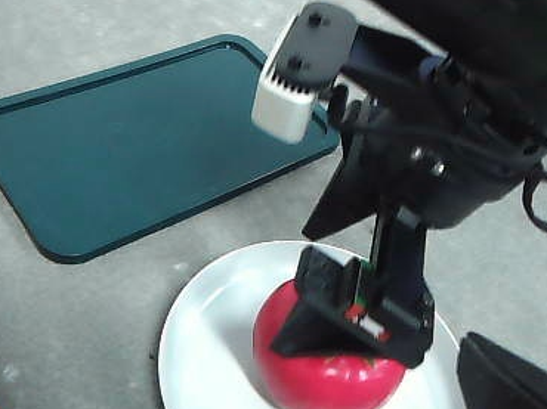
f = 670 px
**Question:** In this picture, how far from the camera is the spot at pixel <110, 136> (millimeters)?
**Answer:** 506 millimeters

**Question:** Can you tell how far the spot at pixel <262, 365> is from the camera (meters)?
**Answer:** 0.372 meters

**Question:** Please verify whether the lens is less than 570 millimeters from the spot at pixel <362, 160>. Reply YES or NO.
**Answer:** YES

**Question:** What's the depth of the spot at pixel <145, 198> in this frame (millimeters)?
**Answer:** 472 millimeters

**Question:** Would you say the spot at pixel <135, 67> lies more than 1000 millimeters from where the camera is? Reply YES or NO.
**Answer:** NO

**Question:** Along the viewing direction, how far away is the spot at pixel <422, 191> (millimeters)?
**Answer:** 316 millimeters

